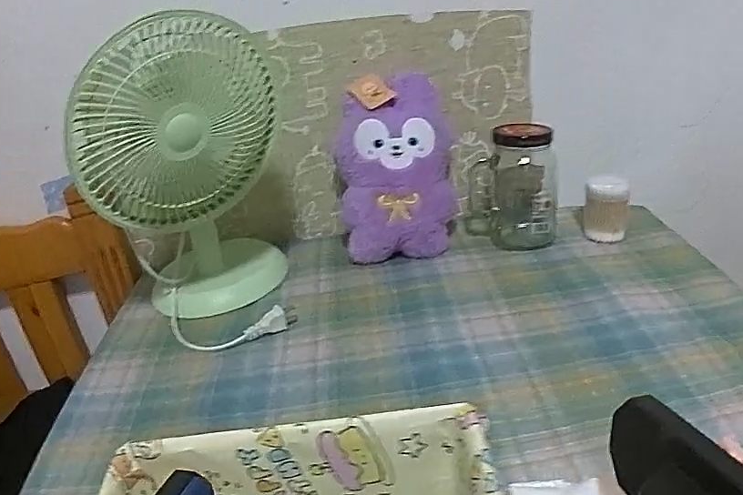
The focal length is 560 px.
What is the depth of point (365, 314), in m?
0.559
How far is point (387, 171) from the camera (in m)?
0.613
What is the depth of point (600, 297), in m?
0.558
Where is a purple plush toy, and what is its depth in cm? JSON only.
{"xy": [400, 203], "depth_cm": 62.2}
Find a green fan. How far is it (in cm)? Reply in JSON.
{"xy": [172, 105], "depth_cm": 43.1}
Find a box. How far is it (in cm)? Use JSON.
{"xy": [394, 466], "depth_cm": 28.8}
